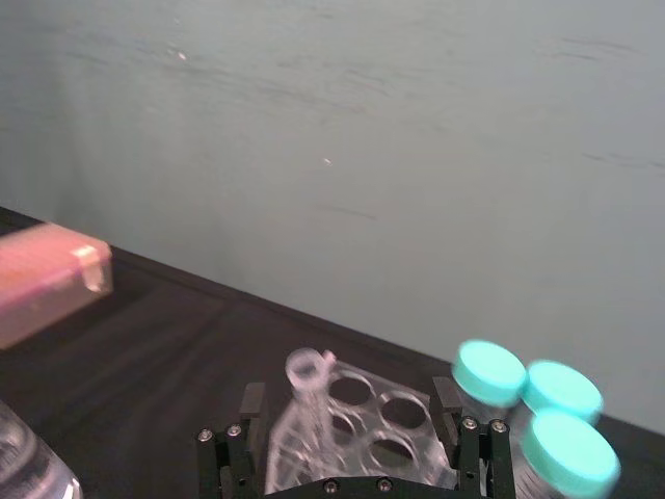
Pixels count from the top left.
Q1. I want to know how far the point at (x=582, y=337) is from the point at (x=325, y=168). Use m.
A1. 0.52 m or so.

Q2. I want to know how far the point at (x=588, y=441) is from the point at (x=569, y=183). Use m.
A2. 0.51 m or so.

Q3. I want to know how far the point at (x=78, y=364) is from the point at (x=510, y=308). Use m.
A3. 0.64 m or so.

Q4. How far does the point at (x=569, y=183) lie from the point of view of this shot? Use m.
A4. Estimated at 0.59 m.

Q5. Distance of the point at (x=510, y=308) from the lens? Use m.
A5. Roughly 0.70 m from the viewpoint.

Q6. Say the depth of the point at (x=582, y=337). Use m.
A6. Estimated at 0.68 m.

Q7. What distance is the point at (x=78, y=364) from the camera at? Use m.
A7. The depth is 0.33 m.

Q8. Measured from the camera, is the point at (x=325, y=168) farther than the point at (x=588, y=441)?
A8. Yes

